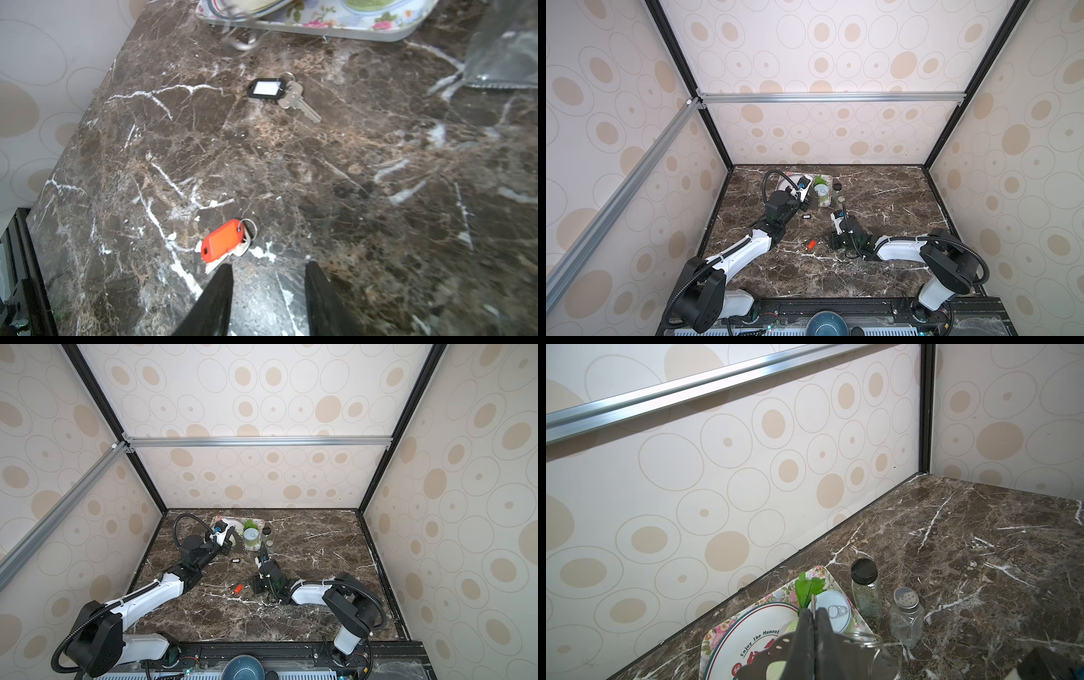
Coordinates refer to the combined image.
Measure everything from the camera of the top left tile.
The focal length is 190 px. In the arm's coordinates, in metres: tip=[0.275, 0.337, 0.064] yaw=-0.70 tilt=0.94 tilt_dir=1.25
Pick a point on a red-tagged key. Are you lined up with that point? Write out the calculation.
Red-tagged key: pixel (224, 240)
Spot straight below the gripper: (298, 264)
Error right in the image ≈ -0.060 m
Error up in the image ≈ 0.017 m
Image right, in the arm's axes = (cos(yaw), sin(yaw)) = (cos(-0.70), sin(-0.70)) = (0.765, -0.644)
Image up, in the arm's axes = (-sin(yaw), cos(yaw)) = (0.644, 0.765)
Move = error right × image right + error up × image up = -0.060 × (0.765, -0.644) + 0.017 × (0.644, 0.765) = (-0.035, 0.052) m
New position = tip + move = (0.275, 0.337) + (-0.035, 0.052) = (0.240, 0.389) m
Length of the move = √((-0.035)² + 0.052²) = 0.063 m
Lined up (within 0.02 m)? 0.063 ≥ 0.02, so no
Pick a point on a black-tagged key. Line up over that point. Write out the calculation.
Black-tagged key: pixel (265, 88)
Spot straight below the gripper: (298, 264)
Error right in the image ≈ -0.023 m
Error up in the image ≈ 0.155 m
Image right, in the arm's axes = (cos(yaw), sin(yaw)) = (cos(-0.70), sin(-0.70)) = (0.765, -0.644)
Image up, in the arm's axes = (-sin(yaw), cos(yaw)) = (0.644, 0.765)
Move = error right × image right + error up × image up = -0.023 × (0.765, -0.644) + 0.155 × (0.644, 0.765) = (0.082, 0.133) m
New position = tip + move = (0.275, 0.337) + (0.082, 0.133) = (0.357, 0.470) m
Length of the move = √(0.082² + 0.133²) = 0.156 m
Lined up before moving (within 0.02 m)? 0.156 ≥ 0.02, so no
